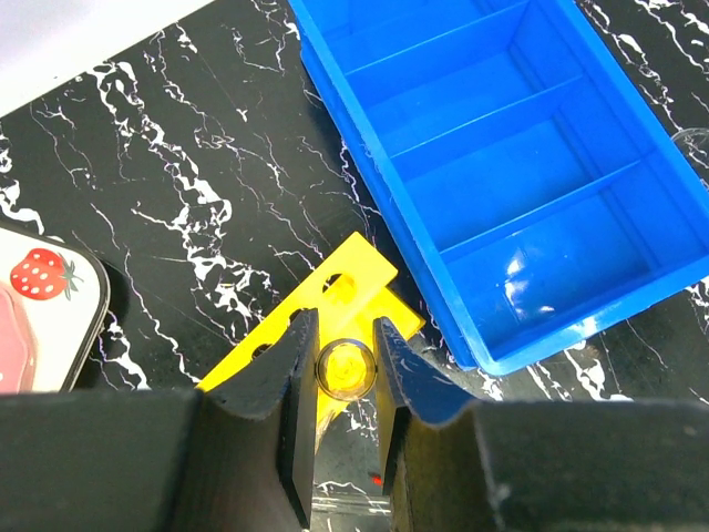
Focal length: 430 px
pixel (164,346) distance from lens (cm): 35.8
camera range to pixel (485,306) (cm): 35.7
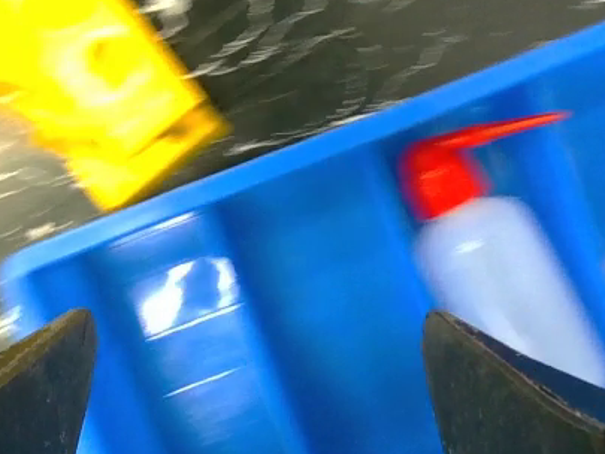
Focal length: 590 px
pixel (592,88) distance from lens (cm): 33.6
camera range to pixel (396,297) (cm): 33.2
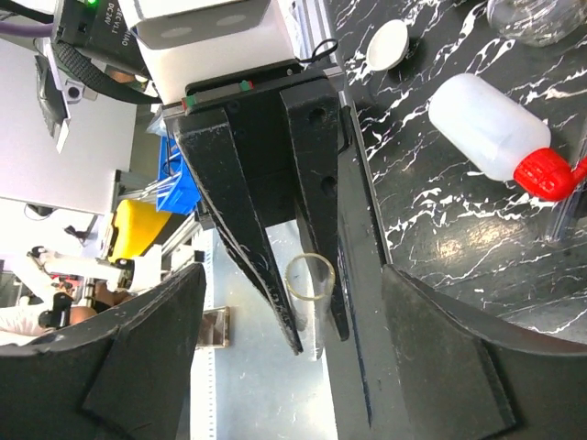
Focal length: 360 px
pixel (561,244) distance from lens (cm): 29.3
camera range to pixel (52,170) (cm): 207.3
